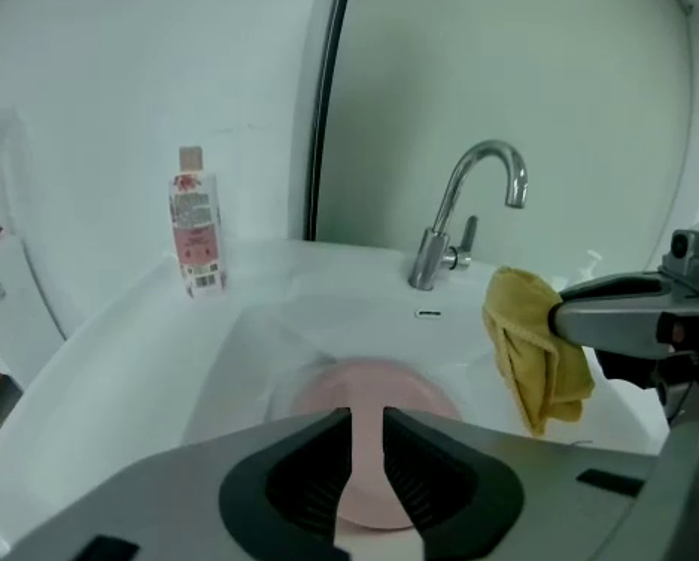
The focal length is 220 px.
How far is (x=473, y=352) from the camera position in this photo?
40.0 cm

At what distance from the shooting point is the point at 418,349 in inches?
15.15

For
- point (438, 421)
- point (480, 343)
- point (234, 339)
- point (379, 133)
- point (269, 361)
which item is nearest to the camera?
point (438, 421)

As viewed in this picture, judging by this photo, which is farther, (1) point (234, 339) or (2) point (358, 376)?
(2) point (358, 376)

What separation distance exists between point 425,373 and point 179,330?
395mm

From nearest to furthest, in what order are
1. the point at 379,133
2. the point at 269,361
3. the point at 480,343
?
the point at 269,361 → the point at 480,343 → the point at 379,133

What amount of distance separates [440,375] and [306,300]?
28.1 centimetres

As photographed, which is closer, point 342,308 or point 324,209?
point 342,308

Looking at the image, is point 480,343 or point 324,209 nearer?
point 480,343

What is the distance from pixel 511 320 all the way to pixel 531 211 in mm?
605

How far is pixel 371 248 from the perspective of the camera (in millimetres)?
421

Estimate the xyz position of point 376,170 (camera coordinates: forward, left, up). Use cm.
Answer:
(49.6, -6.0, 25.5)

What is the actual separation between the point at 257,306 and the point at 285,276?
0.255ft

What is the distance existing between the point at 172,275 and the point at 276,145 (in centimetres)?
27.6

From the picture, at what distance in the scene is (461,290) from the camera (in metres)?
0.407

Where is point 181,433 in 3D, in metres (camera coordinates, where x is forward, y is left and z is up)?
(0.150, 0.152, -0.132)

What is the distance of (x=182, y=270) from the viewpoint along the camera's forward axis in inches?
11.43

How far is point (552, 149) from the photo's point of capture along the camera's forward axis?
0.435m

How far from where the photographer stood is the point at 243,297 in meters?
0.332

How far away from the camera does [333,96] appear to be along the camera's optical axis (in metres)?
0.424

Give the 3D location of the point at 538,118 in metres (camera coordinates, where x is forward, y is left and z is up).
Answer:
(0.404, -0.477, 0.430)

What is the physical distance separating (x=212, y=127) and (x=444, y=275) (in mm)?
500

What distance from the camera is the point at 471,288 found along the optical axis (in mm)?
418
